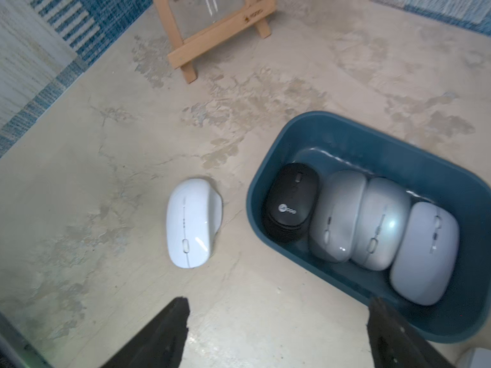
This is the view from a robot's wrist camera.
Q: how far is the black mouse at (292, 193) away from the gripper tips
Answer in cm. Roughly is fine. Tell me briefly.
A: I estimate 18 cm.
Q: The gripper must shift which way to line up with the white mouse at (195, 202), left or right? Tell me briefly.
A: That's left.
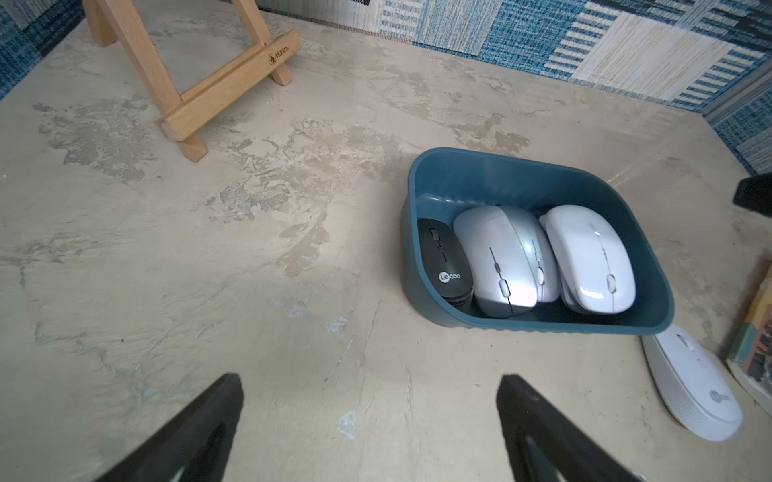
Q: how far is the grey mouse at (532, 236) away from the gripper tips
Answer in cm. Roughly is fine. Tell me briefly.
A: I estimate 25 cm.
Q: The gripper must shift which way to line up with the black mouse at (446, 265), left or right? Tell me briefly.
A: That's right.
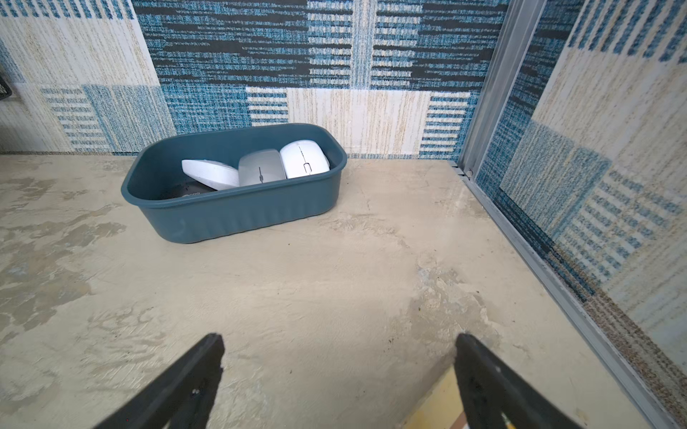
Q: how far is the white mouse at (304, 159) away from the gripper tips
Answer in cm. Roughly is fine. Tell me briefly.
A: I estimate 27 cm.
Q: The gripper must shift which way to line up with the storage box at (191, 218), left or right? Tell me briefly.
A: That's left.
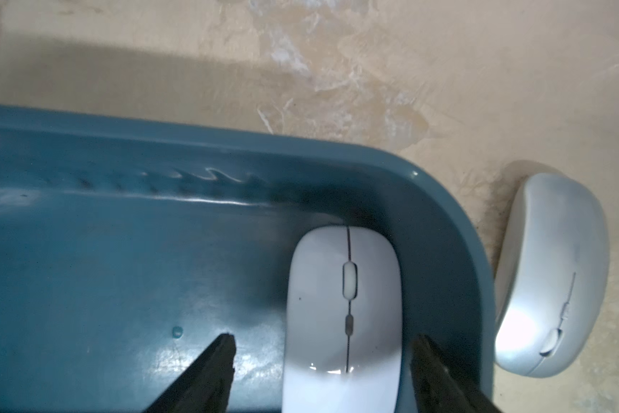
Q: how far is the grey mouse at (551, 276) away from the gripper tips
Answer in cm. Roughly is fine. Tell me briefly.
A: I estimate 13 cm.
